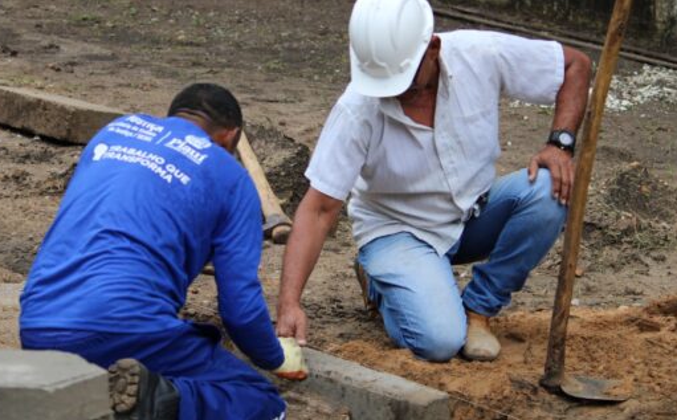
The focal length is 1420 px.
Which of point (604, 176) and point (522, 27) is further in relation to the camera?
point (522, 27)

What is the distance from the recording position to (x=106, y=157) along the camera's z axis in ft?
13.9

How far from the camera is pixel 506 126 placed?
30.4 ft

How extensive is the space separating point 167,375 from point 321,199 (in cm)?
112

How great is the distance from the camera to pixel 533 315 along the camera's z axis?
230 inches

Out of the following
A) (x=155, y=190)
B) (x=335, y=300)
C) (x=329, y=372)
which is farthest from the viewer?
(x=335, y=300)

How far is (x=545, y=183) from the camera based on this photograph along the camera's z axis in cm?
540

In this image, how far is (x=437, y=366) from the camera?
527 cm

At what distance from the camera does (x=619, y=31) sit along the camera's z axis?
4804 millimetres

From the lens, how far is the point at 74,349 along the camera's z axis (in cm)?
401

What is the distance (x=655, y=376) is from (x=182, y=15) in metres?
8.50

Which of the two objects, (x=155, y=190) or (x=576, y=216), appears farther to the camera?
(x=576, y=216)

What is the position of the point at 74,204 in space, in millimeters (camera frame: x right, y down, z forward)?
(-774, -16, 4167)

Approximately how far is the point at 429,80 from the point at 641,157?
3817 millimetres

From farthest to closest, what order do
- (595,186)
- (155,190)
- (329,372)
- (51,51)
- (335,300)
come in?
1. (51,51)
2. (595,186)
3. (335,300)
4. (329,372)
5. (155,190)

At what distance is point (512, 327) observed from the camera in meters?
5.69

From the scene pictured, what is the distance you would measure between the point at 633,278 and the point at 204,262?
282 centimetres

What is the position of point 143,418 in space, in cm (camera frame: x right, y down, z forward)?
(-54, 58, 393)

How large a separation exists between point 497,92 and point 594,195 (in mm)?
1919

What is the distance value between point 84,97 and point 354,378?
5233 millimetres

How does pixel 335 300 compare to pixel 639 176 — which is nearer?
pixel 335 300

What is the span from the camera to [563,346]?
500 centimetres

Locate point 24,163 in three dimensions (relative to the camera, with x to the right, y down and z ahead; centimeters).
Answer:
(-181, -27, 819)
